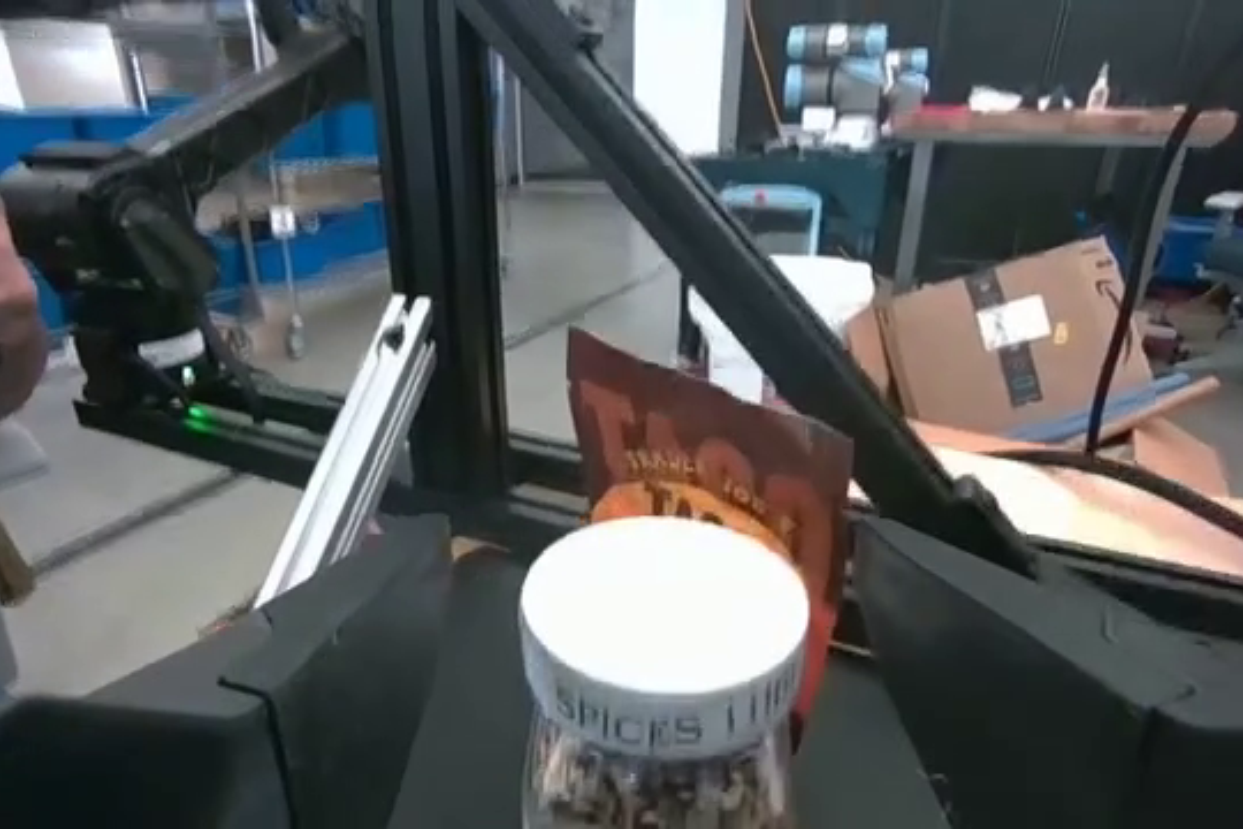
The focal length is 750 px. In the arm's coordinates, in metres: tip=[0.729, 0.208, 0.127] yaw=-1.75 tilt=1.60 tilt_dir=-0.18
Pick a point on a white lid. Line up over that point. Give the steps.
White lid: at (664, 606)
Going straight down, the gripper lands at: (659, 612)
Error right in the picture ≈ 0.001 m
Error up in the picture ≈ 0.001 m
Picture right, in the arm's axes = (cos(yaw), sin(yaw)) = (cos(-1.75), sin(-1.75)) = (-0.178, -0.984)
Picture up, in the arm's axes = (-sin(yaw), cos(yaw)) = (0.984, -0.178)
Move = error right × picture right + error up × picture up = 0.001 × (-0.178, -0.984) + 0.001 × (0.984, -0.178) = (0.001, -0.001) m
Target = tip + move = (0.729, 0.208) + (0.001, -0.001) = (0.730, 0.207) m
Length of the move = √(0.001² + (-0.001)²) = 0.001 m
Lined up to begin with (within 0.02 m)? 0.001 < 0.02, so yes
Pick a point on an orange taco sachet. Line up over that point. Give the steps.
Orange taco sachet: at (700, 457)
Going straight down, the gripper lands at: (659, 612)
Error right in the picture ≈ 0.015 m
Error up in the picture ≈ 0.058 m
Picture right, in the arm's axes = (cos(yaw), sin(yaw)) = (cos(-1.75), sin(-1.75)) = (-0.178, -0.984)
Picture up, in the arm's axes = (-sin(yaw), cos(yaw)) = (0.984, -0.178)
Move = error right × picture right + error up × picture up = 0.015 × (-0.178, -0.984) + 0.058 × (0.984, -0.178) = (0.054, -0.025) m
Target = tip + move = (0.729, 0.208) + (0.054, -0.025) = (0.783, 0.183) m
Length of the move = √(0.054² + (-0.025)²) = 0.060 m
Lined up to begin with (within 0.02 m)? 0.060 ≥ 0.02, so no
